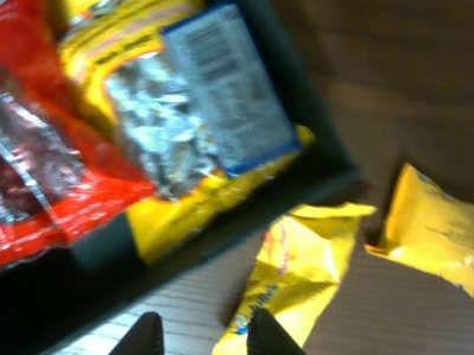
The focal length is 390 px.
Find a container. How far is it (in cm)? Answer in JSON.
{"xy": [6, 318], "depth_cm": 21.2}
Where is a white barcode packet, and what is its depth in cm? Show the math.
Pixel: (214, 56)
Opposite edges: (196, 15), (264, 163)
Size in pixels = sqrt((264 - 196)^2 + (163 - 15)^2) = 163 px
Real size: about 7.4 cm
Distance from the camera = focal length * real size / size in pixels = 390 * 7.4 / 163 = 17.7 cm
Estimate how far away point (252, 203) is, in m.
0.201
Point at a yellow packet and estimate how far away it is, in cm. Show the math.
Pixel: (441, 229)
Opposite edges: (420, 269), (451, 197)
Size in pixels = sqrt((451 - 420)^2 + (269 - 197)^2) = 78 px
Real size: about 4.7 cm
Distance from the camera = focal length * real size / size in pixels = 390 * 4.7 / 78 = 23.5 cm
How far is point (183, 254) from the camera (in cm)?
19.5
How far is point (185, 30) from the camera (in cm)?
17.3
